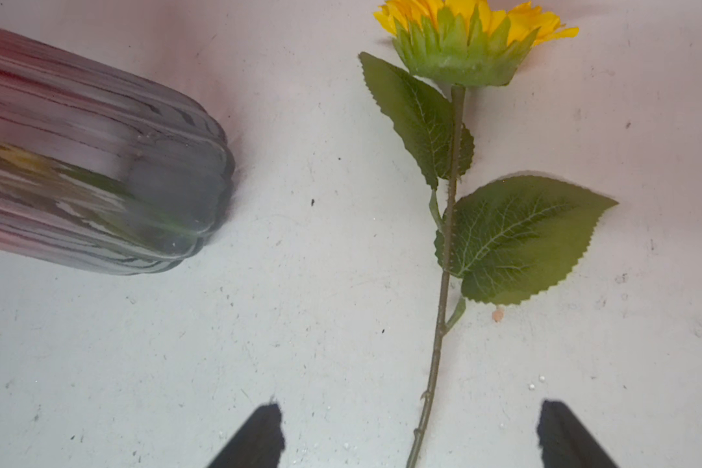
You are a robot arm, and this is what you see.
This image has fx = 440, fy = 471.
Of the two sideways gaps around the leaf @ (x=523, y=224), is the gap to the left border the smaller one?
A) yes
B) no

B

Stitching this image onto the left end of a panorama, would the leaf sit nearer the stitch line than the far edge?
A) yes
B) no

A

